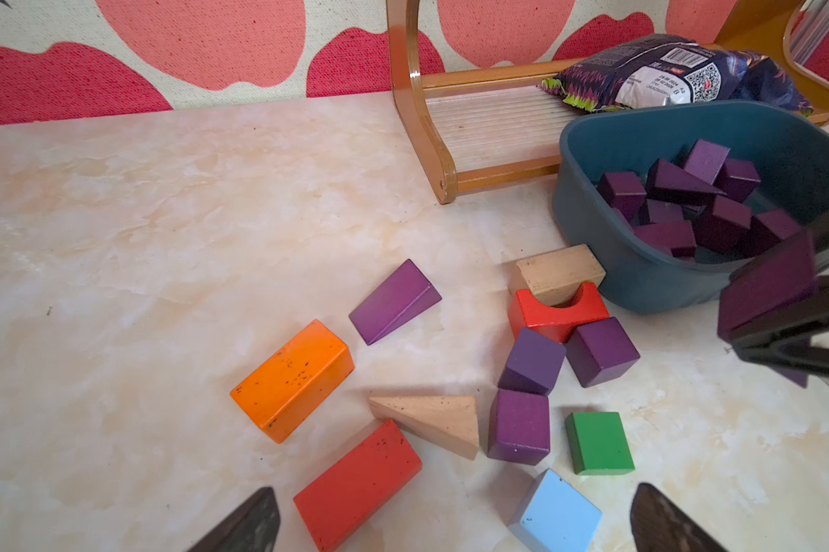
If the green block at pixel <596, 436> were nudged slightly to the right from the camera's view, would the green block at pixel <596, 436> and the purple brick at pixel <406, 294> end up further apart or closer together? Further apart
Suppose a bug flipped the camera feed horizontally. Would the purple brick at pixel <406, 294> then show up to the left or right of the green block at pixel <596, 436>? Right
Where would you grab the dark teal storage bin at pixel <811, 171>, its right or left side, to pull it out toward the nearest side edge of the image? Right
